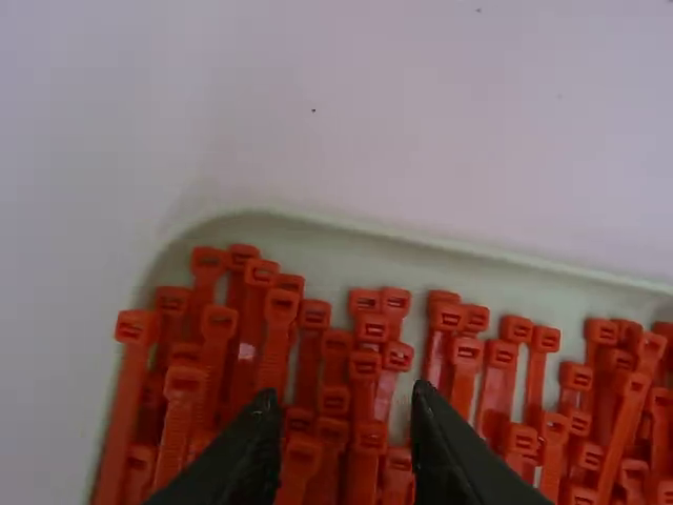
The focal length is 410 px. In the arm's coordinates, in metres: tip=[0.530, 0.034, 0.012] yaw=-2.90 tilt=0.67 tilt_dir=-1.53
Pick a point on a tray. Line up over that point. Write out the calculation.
Tray: at (315, 226)
Where the gripper would land: (335, 392)
Gap right in the picture ≈ -0.005 m
Gap up in the picture ≈ 0.050 m
Picture right, in the arm's axes = (cos(yaw), sin(yaw)) = (cos(-2.90), sin(-2.90)) = (-0.971, -0.239)
Picture up, in the arm's axes = (-sin(yaw), cos(yaw)) = (0.239, -0.971)
Move = gap right · picture right + gap up · picture up = -0.005 · (-0.971, -0.239) + 0.050 · (0.239, -0.971) = (0.017, -0.047) m
New position = tip + move = (0.530, 0.034) + (0.017, -0.047) = (0.547, -0.013) m
Length of the move = √(0.017² + (-0.047)²) = 0.050 m
Lined up before the move (within 0.02 m)? 0.050 ≥ 0.02, so no
